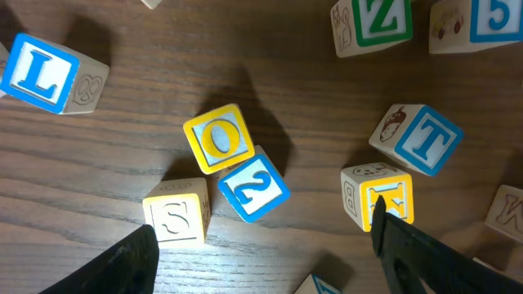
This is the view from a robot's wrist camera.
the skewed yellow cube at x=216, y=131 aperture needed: 3.0 centimetres.
